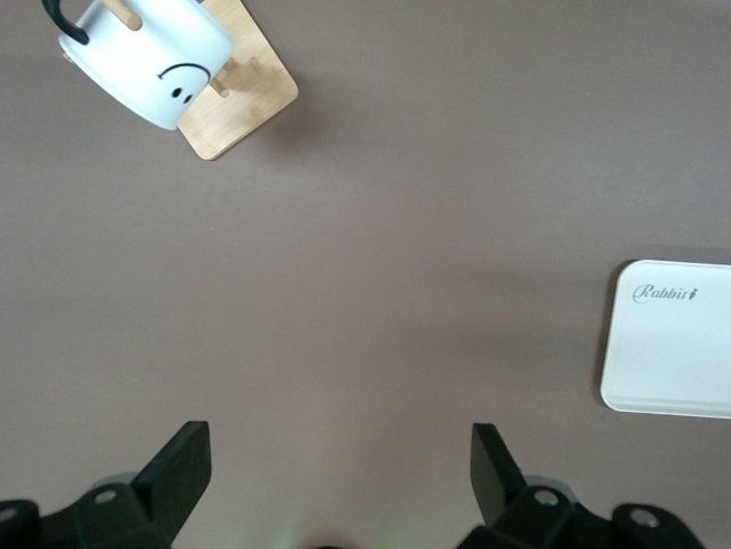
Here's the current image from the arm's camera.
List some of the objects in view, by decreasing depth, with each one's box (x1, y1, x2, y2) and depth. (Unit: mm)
- white plastic box: [601, 260, 731, 417], 623 mm
- wooden mug rack: [102, 0, 298, 160], 574 mm
- white mug: [42, 0, 233, 129], 306 mm

